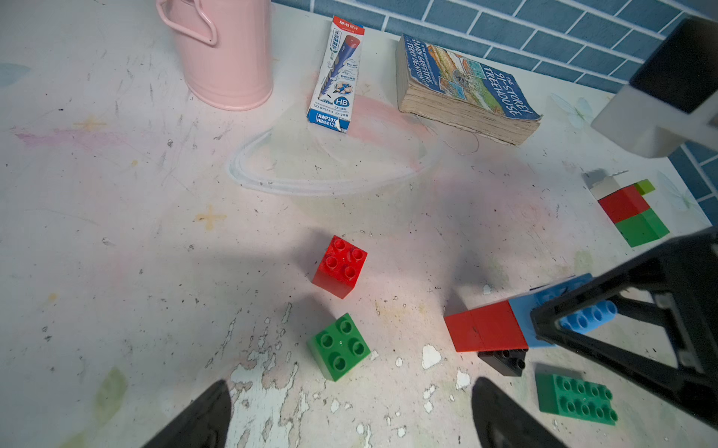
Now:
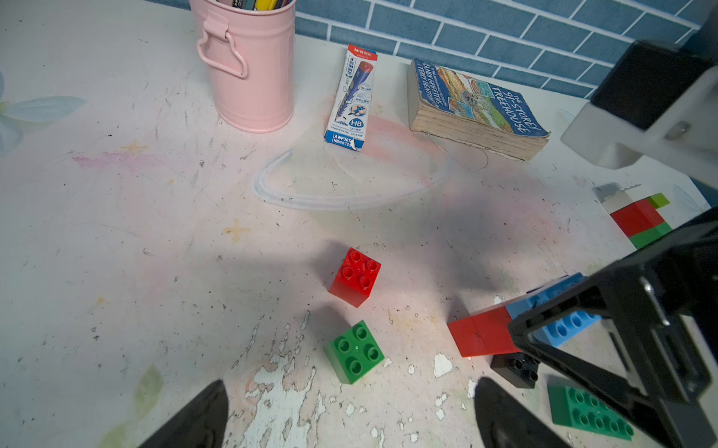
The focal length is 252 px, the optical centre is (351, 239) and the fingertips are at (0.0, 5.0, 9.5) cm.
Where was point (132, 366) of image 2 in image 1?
[91, 369]
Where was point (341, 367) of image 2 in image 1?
[324, 364]
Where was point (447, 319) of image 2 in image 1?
[435, 309]
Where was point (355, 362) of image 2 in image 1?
[339, 358]
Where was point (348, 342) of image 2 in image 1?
[331, 336]
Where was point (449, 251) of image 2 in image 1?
[438, 238]
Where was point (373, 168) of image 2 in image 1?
[360, 151]
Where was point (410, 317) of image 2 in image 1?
[397, 307]
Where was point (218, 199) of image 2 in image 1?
[189, 183]
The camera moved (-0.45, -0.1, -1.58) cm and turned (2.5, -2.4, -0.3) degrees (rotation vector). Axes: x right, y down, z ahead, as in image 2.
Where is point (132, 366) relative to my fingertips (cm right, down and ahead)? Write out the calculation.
In image 1: (91, 369)
Lens distortion: small
Corrected for the turn = (91, 369) rotated by (-2.5, 2.4, 0.3) degrees = (106, 376)
Disparity in x = 106 − 132 = -26 px
Pixels from centre = 106 − 351 = -245 px
Depth = (focal length × move right − pixels from centre × move ahead) ÷ disparity = (252 × (-0.45) − (-245) × (-1.58)) ÷ (-26) = (-113.4 − 387.1) ÷ (-26) = -500.5 ÷ (-26) = 19.2 cm
Right of the camera ≈ -16.7 cm
Down from the camera ≈ 9.1 cm
Offset = (right, down, depth) − fingertips = (-16.7, 9.1, 19.2) − (0.0, 5.0, 9.5) = (-16.7, 4.1, 9.7) cm
Is that point where the fingertips would close? no
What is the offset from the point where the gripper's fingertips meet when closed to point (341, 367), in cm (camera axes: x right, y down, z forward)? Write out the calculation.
In image 1: (324, 364)
Lens distortion: small
Corrected for the turn = (324, 364) rotated by (-2.5, 2.4, 0.3) degrees = (333, 377)
Disparity in y = 377 − 367 = 10 px
Pixels from centre = 377 − 239 = 138 px
Depth = (focal length × move down − pixels from centre × move ahead) ÷ disparity = (252 × (-0.1) − 138 × (-1.58)) ÷ 10 = (-25.2 − (-218.04)) ÷ 10 = 192.84 ÷ 10 = 19.3 cm
Right of the camera ≈ -0.7 cm
Down from the camera ≈ 9.2 cm
Offset = (right, down, depth) − fingertips = (-0.7, 9.2, 19.3) − (0.0, 5.0, 9.5) = (-0.7, 4.2, 9.8) cm
Is that point where the fingertips would close? no
